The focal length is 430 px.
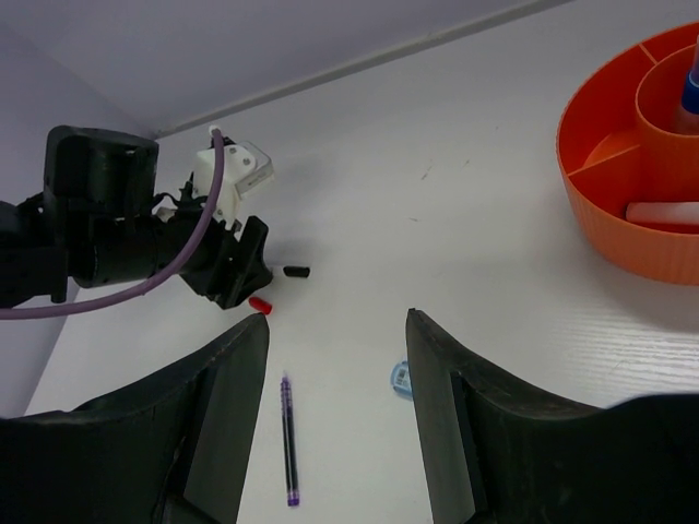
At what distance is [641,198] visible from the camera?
0.277 metres

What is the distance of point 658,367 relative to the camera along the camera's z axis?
276 millimetres

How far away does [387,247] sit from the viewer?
0.434m

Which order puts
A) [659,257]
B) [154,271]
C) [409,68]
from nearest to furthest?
[659,257], [154,271], [409,68]

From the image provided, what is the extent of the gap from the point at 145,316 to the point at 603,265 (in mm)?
567

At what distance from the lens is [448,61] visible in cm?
50.1

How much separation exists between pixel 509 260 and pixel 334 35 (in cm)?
41.9

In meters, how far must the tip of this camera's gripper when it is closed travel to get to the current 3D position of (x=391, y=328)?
0.250

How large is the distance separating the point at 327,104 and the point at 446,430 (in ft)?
1.871

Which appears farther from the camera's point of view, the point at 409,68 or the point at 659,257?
the point at 409,68

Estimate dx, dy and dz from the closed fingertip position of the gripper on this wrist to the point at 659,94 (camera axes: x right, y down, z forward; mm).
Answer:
(175, -114, 86)

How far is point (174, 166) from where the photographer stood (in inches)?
30.04

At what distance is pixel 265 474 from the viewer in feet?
1.309

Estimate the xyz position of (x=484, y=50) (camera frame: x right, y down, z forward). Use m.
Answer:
(0.148, -0.239, 0.477)

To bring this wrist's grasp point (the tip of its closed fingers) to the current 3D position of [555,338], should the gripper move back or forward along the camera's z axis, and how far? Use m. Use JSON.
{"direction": "forward", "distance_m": 0.166}

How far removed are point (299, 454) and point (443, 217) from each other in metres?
0.257

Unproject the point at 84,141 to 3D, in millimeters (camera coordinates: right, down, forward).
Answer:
(-180, -84, 288)

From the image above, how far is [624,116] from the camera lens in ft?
0.999

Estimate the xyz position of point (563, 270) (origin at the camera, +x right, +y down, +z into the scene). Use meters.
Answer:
(0.164, 0.004, 0.333)

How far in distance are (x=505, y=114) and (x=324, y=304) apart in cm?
26.2

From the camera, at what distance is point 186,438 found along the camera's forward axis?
0.076 meters

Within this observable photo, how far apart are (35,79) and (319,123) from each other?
1.724 feet

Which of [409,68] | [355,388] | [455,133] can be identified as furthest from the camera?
[409,68]

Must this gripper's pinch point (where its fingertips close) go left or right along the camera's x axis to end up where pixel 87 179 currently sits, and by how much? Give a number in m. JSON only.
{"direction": "left", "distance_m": 0.178}

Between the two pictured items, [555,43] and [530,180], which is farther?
[555,43]

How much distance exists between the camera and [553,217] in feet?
1.164

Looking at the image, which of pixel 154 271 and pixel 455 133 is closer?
pixel 154 271
